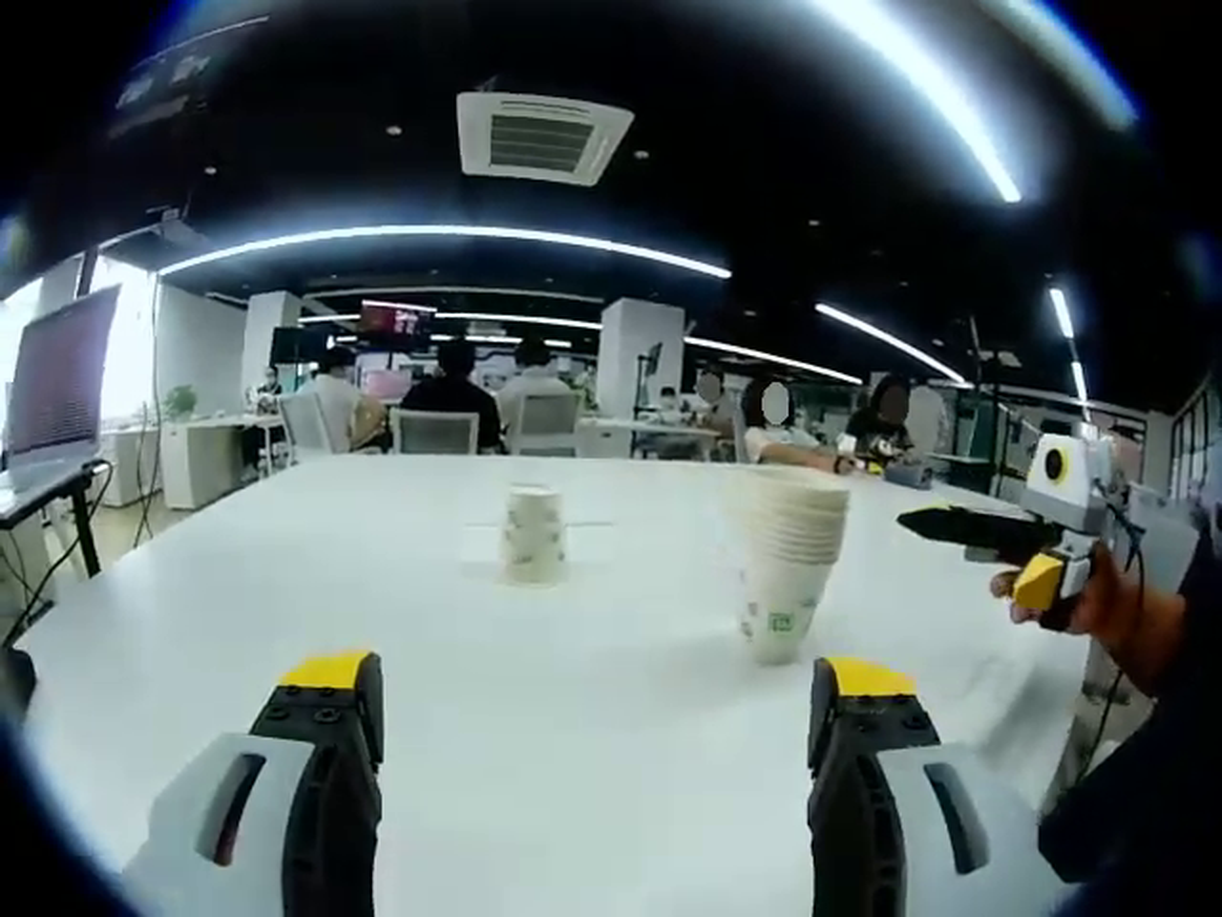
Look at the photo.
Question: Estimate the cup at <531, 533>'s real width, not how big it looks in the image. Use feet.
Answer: about 0.2 ft

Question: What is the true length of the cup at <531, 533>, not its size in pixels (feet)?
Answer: about 0.3 ft

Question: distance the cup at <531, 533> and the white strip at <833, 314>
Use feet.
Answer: about 18.0 ft

